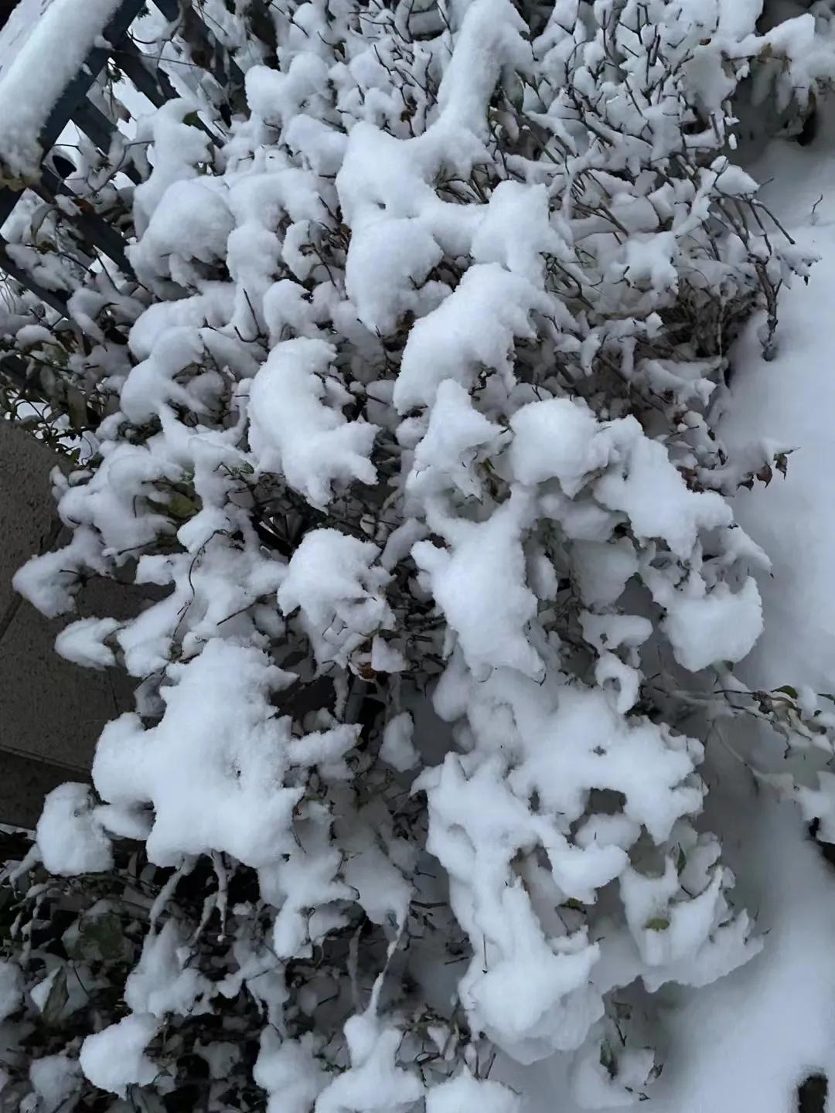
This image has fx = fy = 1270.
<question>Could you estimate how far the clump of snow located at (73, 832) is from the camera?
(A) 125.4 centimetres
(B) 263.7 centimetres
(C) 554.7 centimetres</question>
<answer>(A) 125.4 centimetres</answer>
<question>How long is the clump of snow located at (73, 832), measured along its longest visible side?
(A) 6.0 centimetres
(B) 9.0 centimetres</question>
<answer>(B) 9.0 centimetres</answer>
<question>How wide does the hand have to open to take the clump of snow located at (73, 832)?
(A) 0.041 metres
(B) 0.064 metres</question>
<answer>(B) 0.064 metres</answer>
